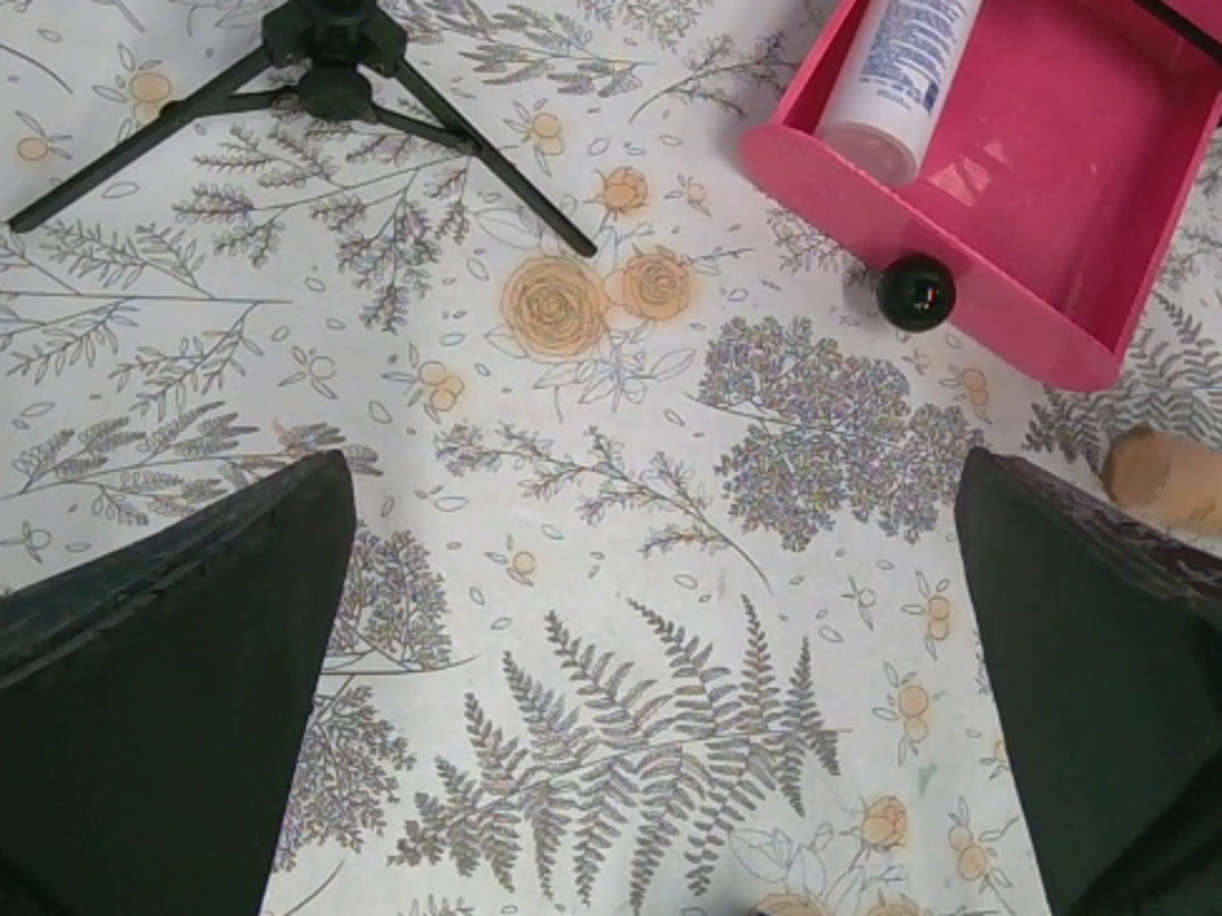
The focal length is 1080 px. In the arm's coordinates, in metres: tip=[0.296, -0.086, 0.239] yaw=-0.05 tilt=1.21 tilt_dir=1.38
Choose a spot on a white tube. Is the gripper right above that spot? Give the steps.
White tube: pixel (881, 104)
Spot straight below the gripper: (426, 602)
Gap right in the picture ~ 0.148 m
Gap up in the picture ~ 0.183 m
Picture right, in the arm's axes = (cos(yaw), sin(yaw)) = (cos(-0.05), sin(-0.05)) = (0.999, -0.050)
Picture up, in the arm's axes = (-sin(yaw), cos(yaw)) = (0.050, 0.999)
Move = gap right * picture right + gap up * picture up = 0.148 * (0.999, -0.050) + 0.183 * (0.050, 0.999) = (0.157, 0.175) m
Target = tip + move = (0.296, -0.086) + (0.157, 0.175) = (0.453, 0.089) m
Distance to move = sqrt(0.157**2 + 0.175**2) = 0.235 m
Lined up (within 0.02 m)? 0.235 >= 0.02, so no
